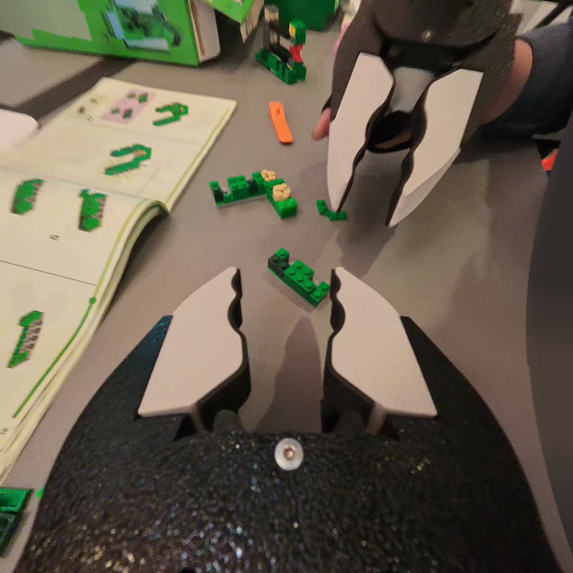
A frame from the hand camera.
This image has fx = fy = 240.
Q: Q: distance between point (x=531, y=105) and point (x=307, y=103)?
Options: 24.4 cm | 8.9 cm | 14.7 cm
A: 24.4 cm
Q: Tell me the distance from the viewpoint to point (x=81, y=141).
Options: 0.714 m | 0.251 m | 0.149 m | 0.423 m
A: 0.251 m
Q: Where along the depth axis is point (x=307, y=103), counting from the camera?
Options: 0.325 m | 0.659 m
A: 0.325 m
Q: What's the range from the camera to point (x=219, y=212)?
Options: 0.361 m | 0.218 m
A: 0.218 m
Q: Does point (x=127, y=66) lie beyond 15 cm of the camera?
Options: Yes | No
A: Yes
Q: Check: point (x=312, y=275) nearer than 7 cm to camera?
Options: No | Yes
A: No
